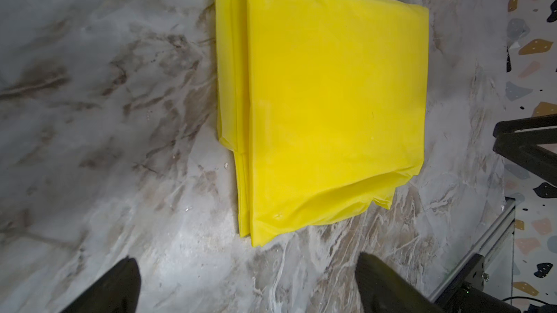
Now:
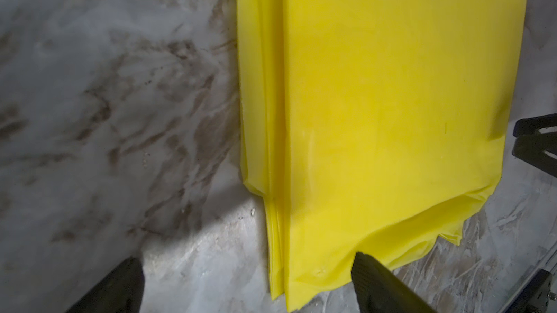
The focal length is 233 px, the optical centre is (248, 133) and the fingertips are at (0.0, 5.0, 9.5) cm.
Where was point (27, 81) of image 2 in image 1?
[73, 51]
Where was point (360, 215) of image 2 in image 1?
[307, 174]
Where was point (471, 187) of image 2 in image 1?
[399, 166]
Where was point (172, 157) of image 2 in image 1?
[167, 116]
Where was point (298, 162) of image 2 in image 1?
[258, 125]
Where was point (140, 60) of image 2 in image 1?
[149, 45]
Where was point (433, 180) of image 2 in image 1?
[367, 156]
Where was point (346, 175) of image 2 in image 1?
[294, 140]
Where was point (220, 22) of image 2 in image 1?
[204, 25]
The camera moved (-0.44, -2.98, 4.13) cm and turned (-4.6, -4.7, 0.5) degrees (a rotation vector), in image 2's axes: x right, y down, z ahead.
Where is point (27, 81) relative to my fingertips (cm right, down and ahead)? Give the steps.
In image 1: (73, 51)
Lens distortion: small
Corrected for the turn = (73, 51) rotated by (4.6, 4.7, -0.5) degrees = (96, 36)
Parallax in x = 96 − 27 = 69 px
Pixels from centre = 96 − 248 = -152 px
Depth = (focal length × move right − pixels from centre × move ahead) / parallax = (233 × (-0.44) − (-152) × 4.13) / 69 = (-102.52 − (-627.76)) / 69 = 525.24 / 69 = 7.6 cm
Right of the camera = (x − centre x) × depth / focal length = (27 − 248) × 7.6 / 233 = -7.2 cm
Down from the camera = (y − centre y) × depth / focal length = (81 − 133) × 7.6 / 233 = -1.7 cm
Offset = (right, down, depth) − fingertips = (-7.2, -1.7, 7.6) − (0.0, 5.0, 9.5) = (-7.2, -6.7, -1.9) cm
Between the fingers? no
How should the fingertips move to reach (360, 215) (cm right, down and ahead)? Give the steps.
In image 1: (307, 174)
Lens distortion: small
Corrected for the turn = (307, 174) rotated by (4.6, 4.7, -0.5) degrees = (327, 155)
Parallax in y = 155 − 215 = -60 px
Pixels from centre = 155 − 133 = 22 px
Depth = (focal length × move down − pixels from centre × move ahead) / parallax = (233 × (-2.98) − 22 × 4.13) / (-60) = (-694.34 − 90.86) / (-60) = -785.2 / (-60) = 13.1 cm
Right of the camera ≈ 6.3 cm
Down from the camera ≈ 4.3 cm
Offset = (right, down, depth) − fingertips = (6.3, 4.3, 13.1) − (0.0, 5.0, 9.5) = (6.3, -0.7, 3.6) cm
Between the fingers? no
